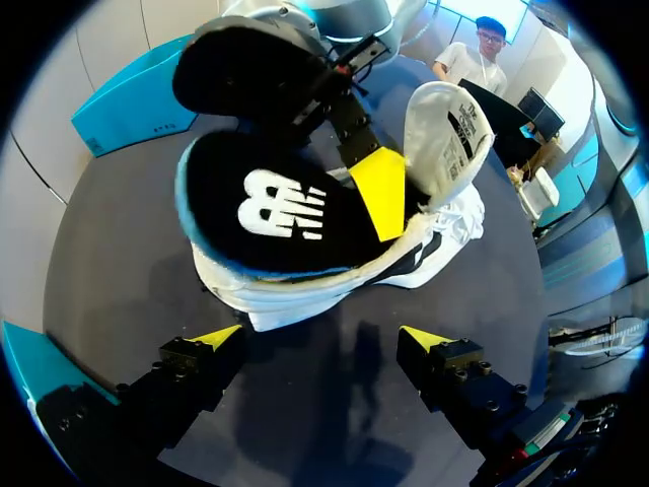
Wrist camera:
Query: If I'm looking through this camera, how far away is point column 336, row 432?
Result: Point column 336, row 432 sits about 145mm away.
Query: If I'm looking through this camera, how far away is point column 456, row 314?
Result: Point column 456, row 314 sits about 199mm away.
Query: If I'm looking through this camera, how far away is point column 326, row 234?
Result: Point column 326, row 234 sits about 91mm away.
